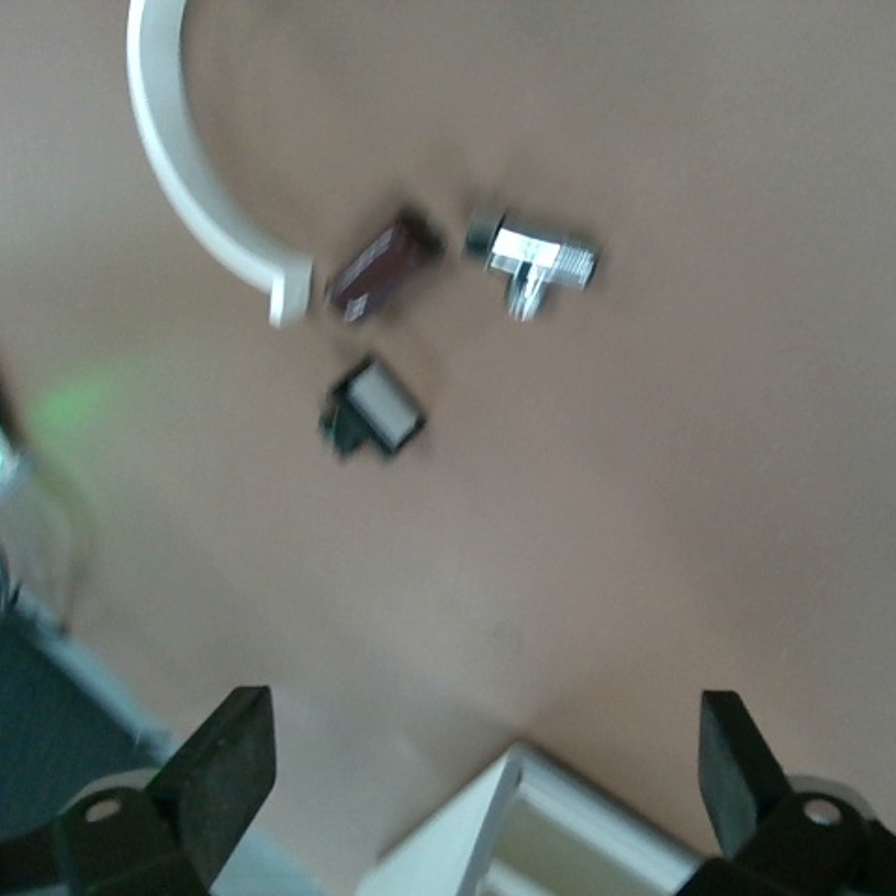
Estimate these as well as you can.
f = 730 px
depth to the metal fitting at <538, 254> ... 314 millimeters
alignment offset from the gripper's centerline to the metal fitting at <538, 254> ... right by 13 millimeters and up by 136 millimeters
